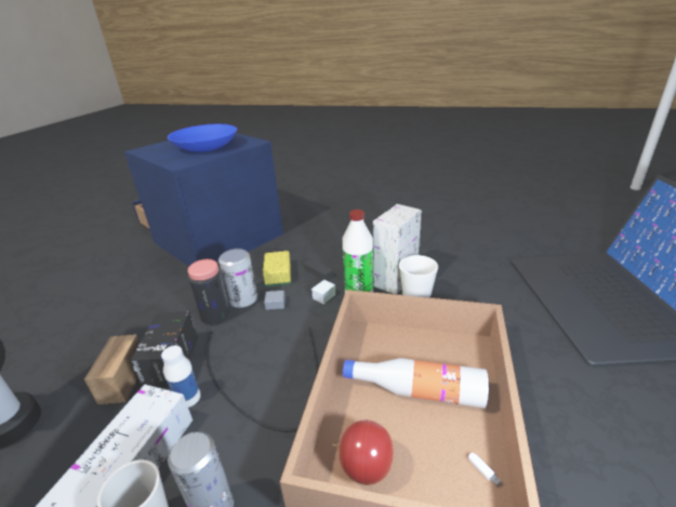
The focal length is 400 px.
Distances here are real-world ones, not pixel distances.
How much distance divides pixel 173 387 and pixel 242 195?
0.544m

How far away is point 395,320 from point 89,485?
560 millimetres

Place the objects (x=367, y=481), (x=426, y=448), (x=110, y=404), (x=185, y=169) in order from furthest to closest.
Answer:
(x=185, y=169) > (x=110, y=404) > (x=426, y=448) > (x=367, y=481)

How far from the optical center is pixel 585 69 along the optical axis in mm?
2312

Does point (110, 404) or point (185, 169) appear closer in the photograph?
point (110, 404)

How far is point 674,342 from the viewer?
740mm

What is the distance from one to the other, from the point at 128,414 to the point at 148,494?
124mm

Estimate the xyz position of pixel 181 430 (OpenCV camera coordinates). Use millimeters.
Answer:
(-250, 282, 632)

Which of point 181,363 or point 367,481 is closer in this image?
point 367,481

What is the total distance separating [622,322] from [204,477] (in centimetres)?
79.7

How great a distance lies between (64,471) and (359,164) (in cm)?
142.2

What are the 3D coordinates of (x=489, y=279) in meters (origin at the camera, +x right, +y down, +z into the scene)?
(0.363, 0.062, 0.955)

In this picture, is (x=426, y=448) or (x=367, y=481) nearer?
(x=367, y=481)

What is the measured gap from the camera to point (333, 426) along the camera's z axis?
0.633 meters

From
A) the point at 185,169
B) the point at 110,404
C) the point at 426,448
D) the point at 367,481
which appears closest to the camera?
the point at 367,481

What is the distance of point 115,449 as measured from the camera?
55.0 centimetres

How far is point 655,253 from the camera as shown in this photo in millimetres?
866

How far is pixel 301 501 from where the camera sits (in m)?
0.503

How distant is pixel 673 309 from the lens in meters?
0.806

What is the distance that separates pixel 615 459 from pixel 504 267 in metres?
0.498

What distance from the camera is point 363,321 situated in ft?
2.758

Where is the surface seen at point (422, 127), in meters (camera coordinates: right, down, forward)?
(0.470, -0.707, 2.210)

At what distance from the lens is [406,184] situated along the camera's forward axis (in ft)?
4.918
